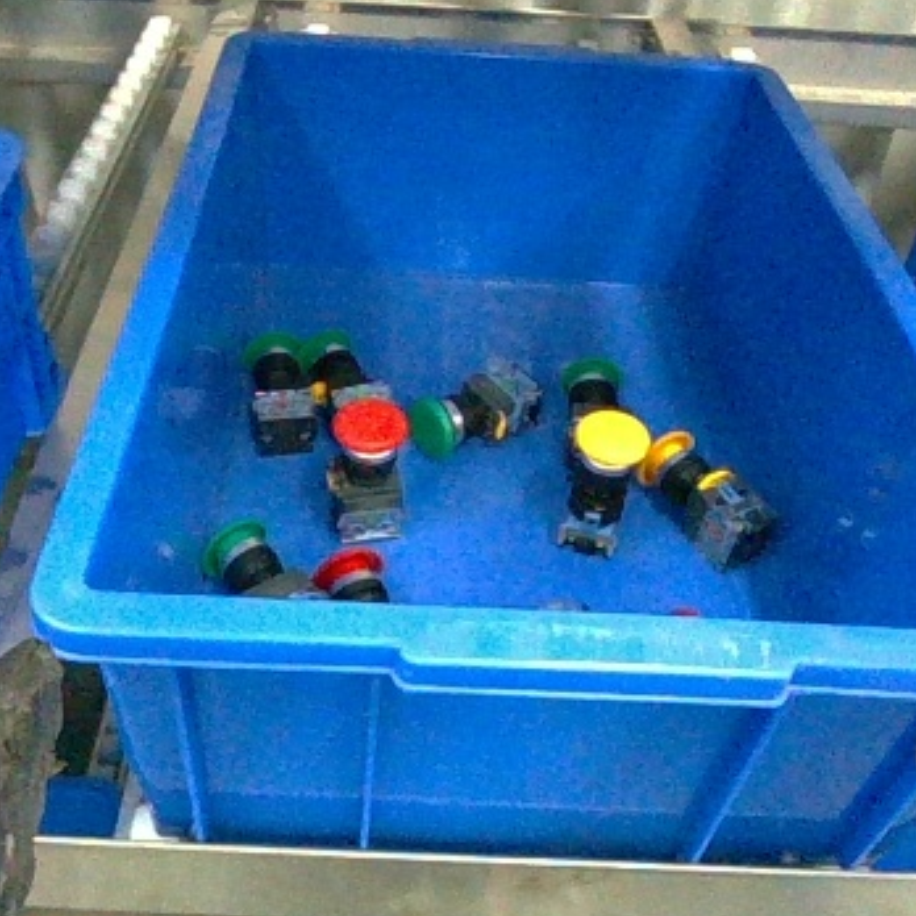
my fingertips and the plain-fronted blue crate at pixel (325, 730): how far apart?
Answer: ~296 millimeters
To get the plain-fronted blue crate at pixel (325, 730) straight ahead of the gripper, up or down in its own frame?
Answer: down
